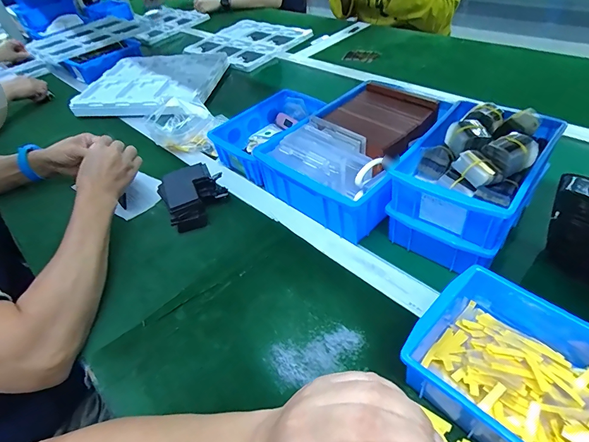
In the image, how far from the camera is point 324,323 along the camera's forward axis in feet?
1.343

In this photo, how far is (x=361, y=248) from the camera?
491 mm

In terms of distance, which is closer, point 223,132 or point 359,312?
point 359,312

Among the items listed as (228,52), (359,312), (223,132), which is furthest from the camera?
(228,52)

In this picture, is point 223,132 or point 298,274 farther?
point 223,132

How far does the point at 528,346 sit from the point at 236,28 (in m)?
1.273

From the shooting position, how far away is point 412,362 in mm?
306

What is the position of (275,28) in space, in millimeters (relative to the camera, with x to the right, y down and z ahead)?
(-63, -655, 1209)

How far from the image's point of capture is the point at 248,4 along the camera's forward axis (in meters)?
1.488

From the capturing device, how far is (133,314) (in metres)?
0.446

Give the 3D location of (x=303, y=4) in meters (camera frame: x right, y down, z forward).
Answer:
(0.042, -1.080, 1.767)

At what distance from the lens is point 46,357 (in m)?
0.371

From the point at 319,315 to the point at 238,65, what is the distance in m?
0.869

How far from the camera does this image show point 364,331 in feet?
1.302

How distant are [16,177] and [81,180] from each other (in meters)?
0.258

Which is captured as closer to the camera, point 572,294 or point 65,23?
point 572,294

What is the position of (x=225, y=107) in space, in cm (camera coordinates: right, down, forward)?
(-19.8, -32.4, 101.5)

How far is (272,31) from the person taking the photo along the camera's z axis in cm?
119.9

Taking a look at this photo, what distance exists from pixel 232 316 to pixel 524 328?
0.316 m

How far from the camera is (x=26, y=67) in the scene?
4.126 ft

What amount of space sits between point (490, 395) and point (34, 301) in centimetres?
46.7

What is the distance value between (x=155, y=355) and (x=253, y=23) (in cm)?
118.5

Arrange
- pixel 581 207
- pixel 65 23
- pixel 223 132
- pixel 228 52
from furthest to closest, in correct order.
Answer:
pixel 65 23
pixel 228 52
pixel 223 132
pixel 581 207
